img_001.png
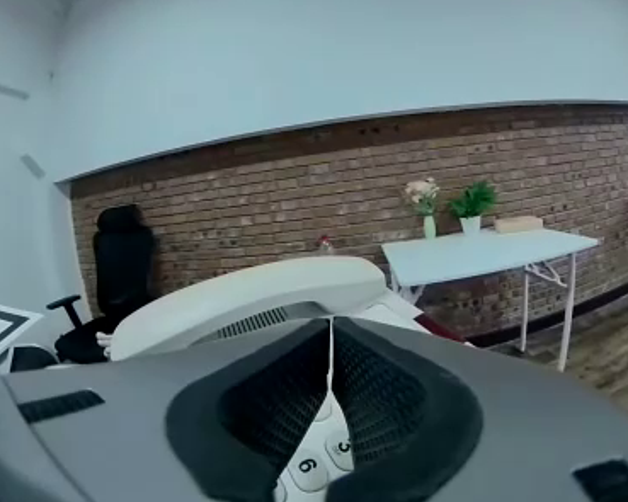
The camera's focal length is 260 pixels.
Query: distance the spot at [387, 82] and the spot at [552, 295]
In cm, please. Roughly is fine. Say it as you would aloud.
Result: one hundred seventy-two centimetres
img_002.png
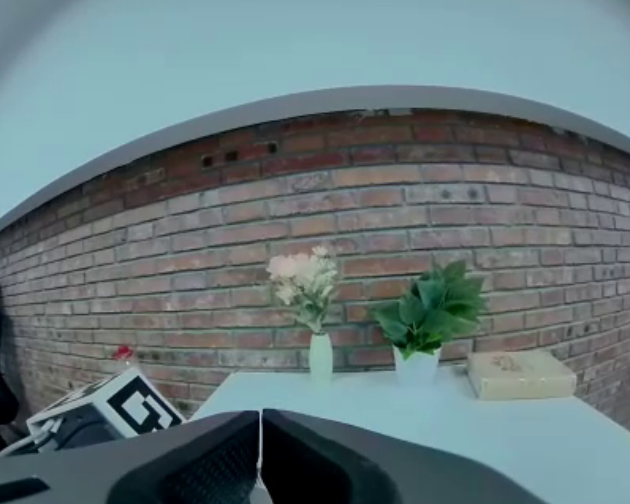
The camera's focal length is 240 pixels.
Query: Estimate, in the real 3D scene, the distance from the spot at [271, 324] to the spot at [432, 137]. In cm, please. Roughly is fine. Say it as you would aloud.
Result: seventy centimetres
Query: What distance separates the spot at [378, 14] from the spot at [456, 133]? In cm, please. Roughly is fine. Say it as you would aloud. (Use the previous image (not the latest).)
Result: eighty-one centimetres
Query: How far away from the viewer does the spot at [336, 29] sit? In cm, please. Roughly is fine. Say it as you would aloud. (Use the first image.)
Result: one hundred three centimetres
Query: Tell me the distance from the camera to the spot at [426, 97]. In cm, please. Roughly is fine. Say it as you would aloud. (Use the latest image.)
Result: fifty-seven centimetres
